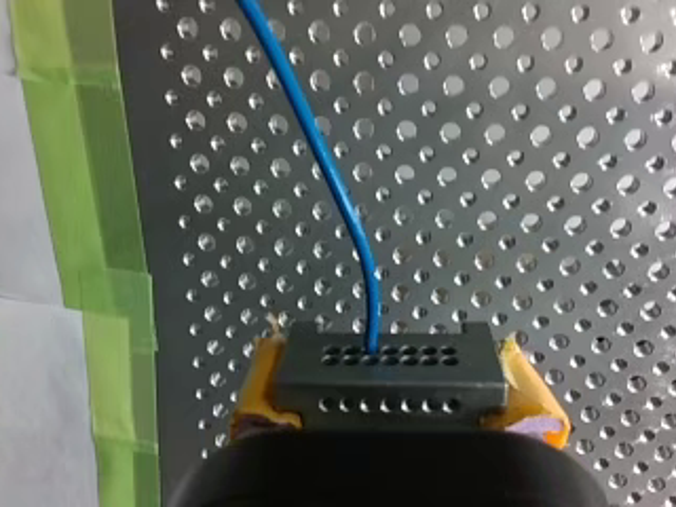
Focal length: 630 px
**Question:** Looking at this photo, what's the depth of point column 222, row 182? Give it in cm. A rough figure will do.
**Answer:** 32cm.

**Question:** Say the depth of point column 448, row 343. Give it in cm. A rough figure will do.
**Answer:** 12cm.

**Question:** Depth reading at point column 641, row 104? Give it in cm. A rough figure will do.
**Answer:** 27cm.

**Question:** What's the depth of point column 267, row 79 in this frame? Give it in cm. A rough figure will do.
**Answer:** 29cm.

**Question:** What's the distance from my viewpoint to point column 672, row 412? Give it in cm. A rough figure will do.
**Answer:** 31cm.

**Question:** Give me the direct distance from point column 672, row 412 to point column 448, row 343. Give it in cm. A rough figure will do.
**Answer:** 25cm.

